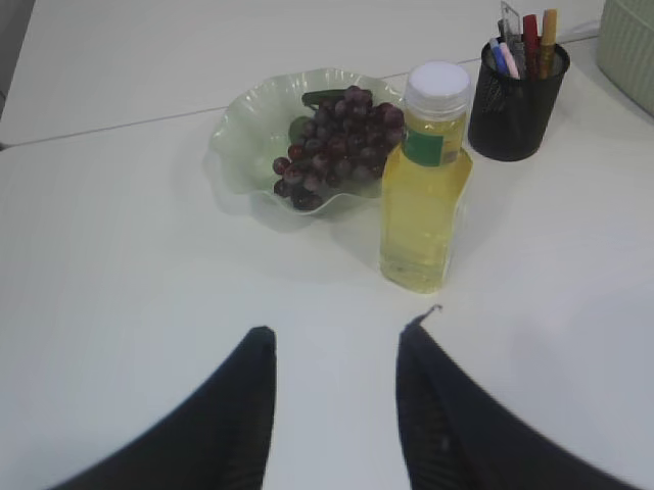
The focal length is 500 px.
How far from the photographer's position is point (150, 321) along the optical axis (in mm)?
448

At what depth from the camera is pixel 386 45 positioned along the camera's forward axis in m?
0.70

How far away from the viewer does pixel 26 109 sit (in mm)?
654

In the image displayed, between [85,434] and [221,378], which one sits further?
[85,434]

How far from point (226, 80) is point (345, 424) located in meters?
0.48

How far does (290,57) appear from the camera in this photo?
0.70m

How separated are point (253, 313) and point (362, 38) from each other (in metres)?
0.46

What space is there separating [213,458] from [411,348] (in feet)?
0.17

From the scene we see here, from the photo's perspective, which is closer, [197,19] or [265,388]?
[265,388]

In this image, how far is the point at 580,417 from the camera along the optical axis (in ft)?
1.23

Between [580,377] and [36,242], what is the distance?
51.5 cm

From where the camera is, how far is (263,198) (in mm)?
532

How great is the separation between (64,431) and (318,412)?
196 millimetres

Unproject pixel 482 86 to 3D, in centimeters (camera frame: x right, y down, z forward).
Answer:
(15.6, -14.2, 50.6)

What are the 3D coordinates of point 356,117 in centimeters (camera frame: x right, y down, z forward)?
(2.8, -10.7, 49.0)

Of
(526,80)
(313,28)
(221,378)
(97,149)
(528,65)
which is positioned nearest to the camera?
(221,378)

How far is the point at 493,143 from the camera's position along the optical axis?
53.6 cm

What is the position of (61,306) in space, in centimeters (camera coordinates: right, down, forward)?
(-24.2, 7.2, 46.3)

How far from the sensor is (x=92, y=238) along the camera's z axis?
51.2cm

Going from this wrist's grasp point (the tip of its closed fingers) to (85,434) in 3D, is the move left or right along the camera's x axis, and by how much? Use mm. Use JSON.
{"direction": "left", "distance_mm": 188}

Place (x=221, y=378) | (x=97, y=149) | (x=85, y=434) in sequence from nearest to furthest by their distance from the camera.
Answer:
1. (x=221, y=378)
2. (x=85, y=434)
3. (x=97, y=149)

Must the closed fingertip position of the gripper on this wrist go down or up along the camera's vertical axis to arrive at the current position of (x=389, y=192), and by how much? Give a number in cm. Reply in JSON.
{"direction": "up", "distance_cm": 5.8}

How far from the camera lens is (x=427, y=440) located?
9.0 centimetres

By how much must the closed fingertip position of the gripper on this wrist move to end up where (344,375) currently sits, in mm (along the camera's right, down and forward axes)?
(12, 87, 285)

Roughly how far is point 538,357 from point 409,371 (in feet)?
1.14

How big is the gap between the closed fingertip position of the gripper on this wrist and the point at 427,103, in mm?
223

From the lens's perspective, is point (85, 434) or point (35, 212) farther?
point (35, 212)
